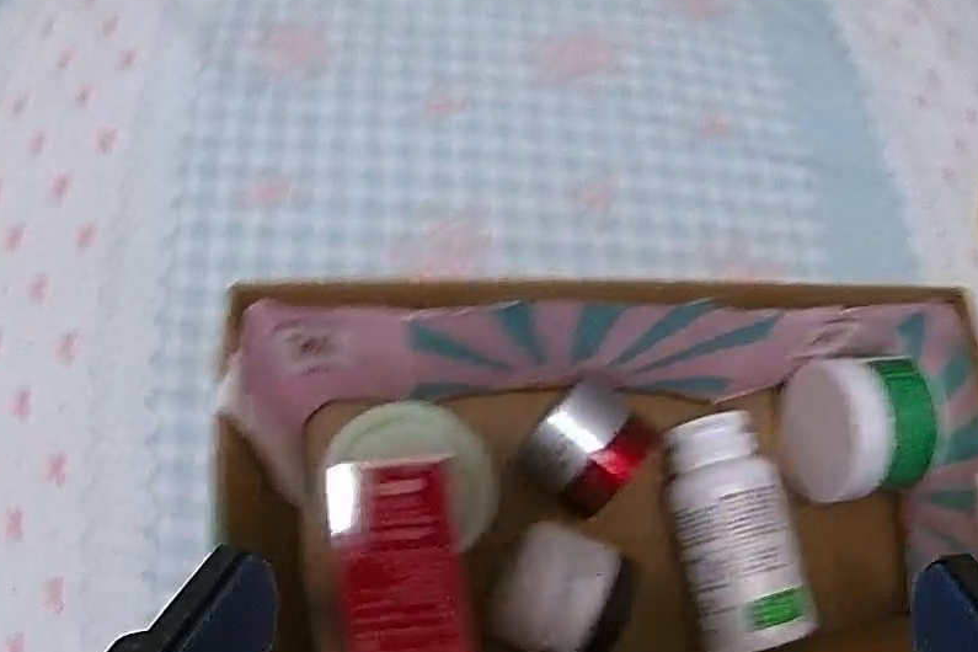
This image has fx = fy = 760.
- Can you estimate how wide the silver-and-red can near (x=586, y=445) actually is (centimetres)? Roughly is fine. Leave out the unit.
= 5
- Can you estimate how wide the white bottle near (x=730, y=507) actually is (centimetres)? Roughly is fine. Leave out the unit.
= 5
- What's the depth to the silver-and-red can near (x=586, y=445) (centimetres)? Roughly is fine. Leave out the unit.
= 30
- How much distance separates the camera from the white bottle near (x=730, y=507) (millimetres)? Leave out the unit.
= 310
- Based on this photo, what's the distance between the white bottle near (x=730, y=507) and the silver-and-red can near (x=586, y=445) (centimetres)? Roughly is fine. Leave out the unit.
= 7
